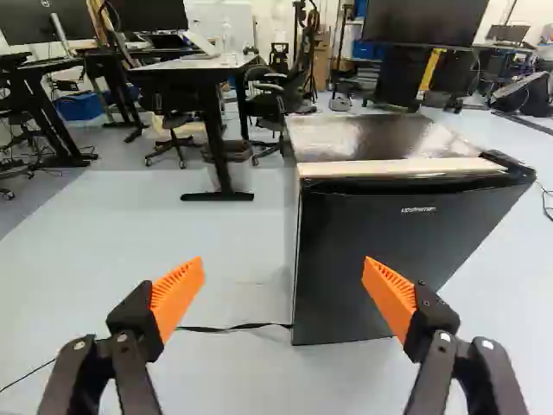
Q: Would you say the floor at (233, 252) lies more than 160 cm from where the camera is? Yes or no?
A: No
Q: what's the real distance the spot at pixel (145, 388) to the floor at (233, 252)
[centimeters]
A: 116.3 cm
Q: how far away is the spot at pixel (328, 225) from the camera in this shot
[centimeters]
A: 41.6 cm
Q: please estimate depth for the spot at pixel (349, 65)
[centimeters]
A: 403.7 cm
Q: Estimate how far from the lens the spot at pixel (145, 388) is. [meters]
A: 0.081 m
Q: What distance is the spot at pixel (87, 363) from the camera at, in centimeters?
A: 9.3 cm
